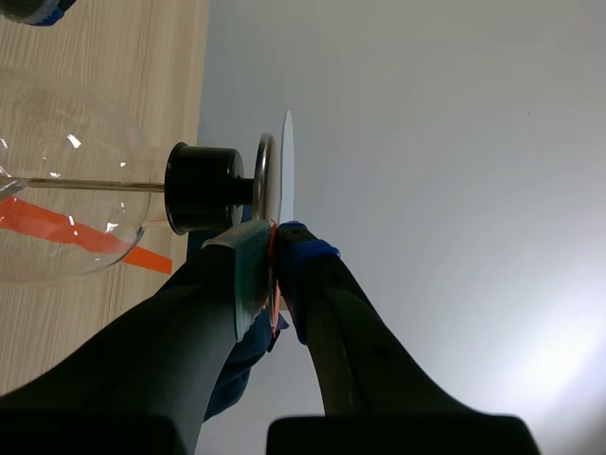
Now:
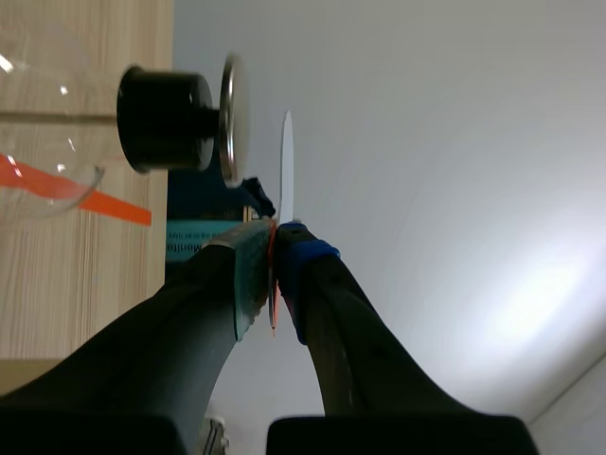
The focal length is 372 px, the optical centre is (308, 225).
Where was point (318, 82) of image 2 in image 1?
[333, 138]
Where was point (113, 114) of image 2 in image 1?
[160, 183]
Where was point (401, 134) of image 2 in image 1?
[413, 186]
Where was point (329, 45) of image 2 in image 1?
[344, 103]
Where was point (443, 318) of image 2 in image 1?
[461, 374]
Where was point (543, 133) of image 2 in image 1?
[555, 186]
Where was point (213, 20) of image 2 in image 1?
[237, 82]
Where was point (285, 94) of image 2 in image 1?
[302, 148]
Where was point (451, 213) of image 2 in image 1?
[465, 264]
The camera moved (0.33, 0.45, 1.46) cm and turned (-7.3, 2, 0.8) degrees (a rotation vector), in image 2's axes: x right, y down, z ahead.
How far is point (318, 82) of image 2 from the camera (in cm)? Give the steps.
Match in image 1: (333, 138)
Lens distortion: small
Without the rotation = (333, 138) rotated by (7.3, -2, -0.8) degrees = (319, 86)
Disparity in y = 86 - 82 = 4 px, too small to triangulate
Depth by eye ~ 88.4 cm
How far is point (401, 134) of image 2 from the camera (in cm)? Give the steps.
Match in image 1: (413, 186)
Lens distortion: small
Without the rotation = (413, 186) rotated by (7.3, -2, -0.8) degrees = (400, 136)
Disparity in y = 136 - 134 = 2 px, too small to triangulate
Depth by eye ~ 97.5 cm
